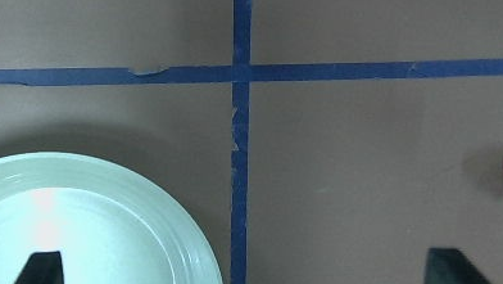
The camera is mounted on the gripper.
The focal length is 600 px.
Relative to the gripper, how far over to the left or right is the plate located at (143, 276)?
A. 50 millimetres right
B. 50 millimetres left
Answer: B. 50 millimetres left
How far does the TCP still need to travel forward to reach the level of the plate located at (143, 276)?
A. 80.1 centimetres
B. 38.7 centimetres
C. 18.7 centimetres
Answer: C. 18.7 centimetres
